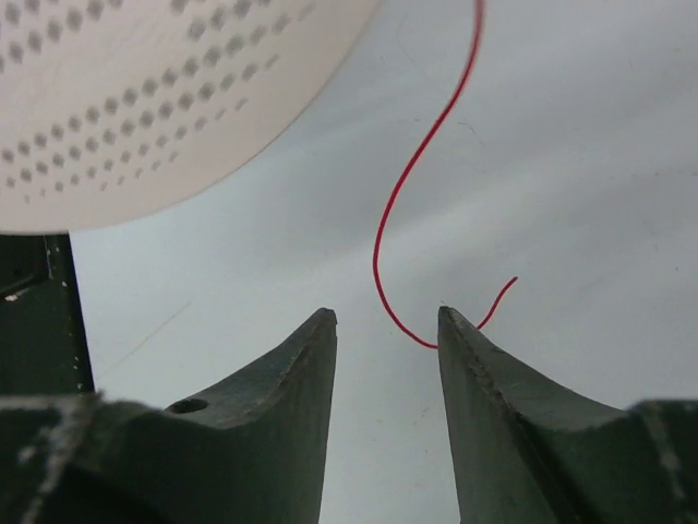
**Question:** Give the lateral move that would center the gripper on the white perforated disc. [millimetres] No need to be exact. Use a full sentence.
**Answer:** Relative to the jaws, the side-to-side position of the white perforated disc is 52 millimetres left.

